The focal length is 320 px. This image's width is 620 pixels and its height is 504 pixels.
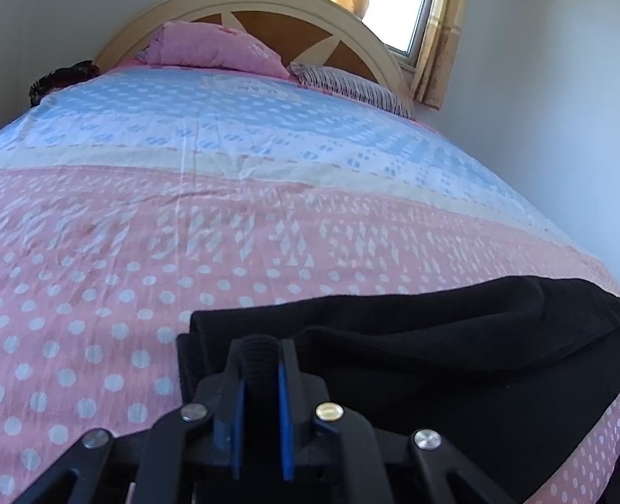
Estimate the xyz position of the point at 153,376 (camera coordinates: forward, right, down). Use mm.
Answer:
(132, -74, 60)

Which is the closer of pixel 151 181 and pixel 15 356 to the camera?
pixel 15 356

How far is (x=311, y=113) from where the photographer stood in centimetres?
79.0

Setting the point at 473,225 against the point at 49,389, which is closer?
the point at 49,389

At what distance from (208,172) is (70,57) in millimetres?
1754

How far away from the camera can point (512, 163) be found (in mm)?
1850

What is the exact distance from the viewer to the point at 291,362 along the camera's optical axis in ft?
0.328

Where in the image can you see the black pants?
(454, 363)

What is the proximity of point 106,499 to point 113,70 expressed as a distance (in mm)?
1403

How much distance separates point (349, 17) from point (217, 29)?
0.840 metres

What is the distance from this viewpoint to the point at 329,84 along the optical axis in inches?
56.15

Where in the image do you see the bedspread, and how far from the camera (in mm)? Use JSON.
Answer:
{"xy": [113, 252], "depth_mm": 189}

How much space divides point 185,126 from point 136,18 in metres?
1.442

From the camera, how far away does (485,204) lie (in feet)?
2.017

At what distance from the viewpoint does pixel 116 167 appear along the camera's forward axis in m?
0.284

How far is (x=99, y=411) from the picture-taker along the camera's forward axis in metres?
0.107

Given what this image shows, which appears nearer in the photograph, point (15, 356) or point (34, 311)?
point (15, 356)

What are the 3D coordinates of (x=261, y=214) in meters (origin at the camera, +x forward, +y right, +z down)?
(0.289, -0.044, -0.035)

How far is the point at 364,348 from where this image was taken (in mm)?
138
